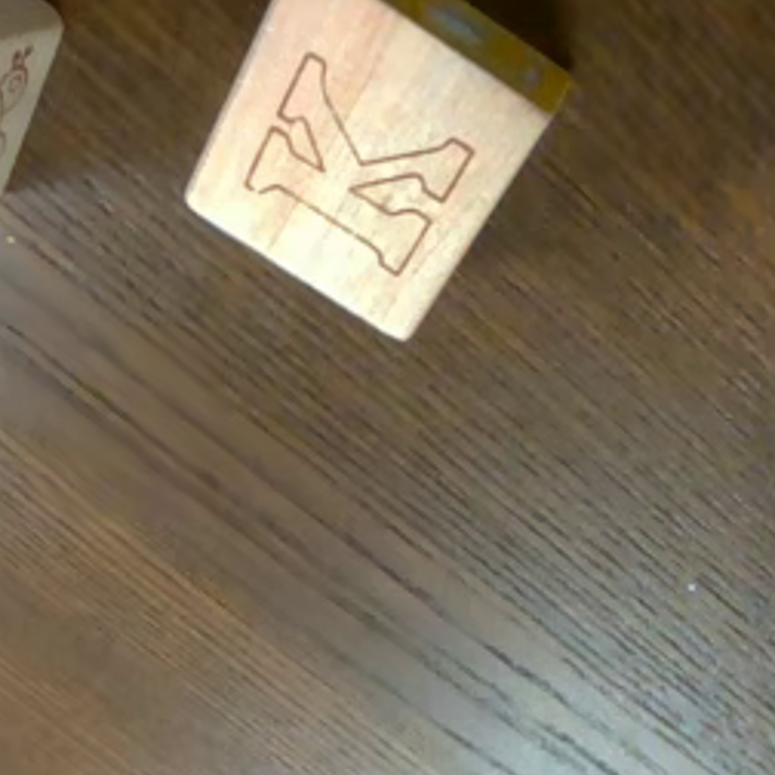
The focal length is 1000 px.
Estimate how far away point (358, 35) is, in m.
0.10
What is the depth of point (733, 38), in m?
0.12
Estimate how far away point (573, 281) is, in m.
0.14
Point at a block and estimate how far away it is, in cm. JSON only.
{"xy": [392, 106], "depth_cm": 10.4}
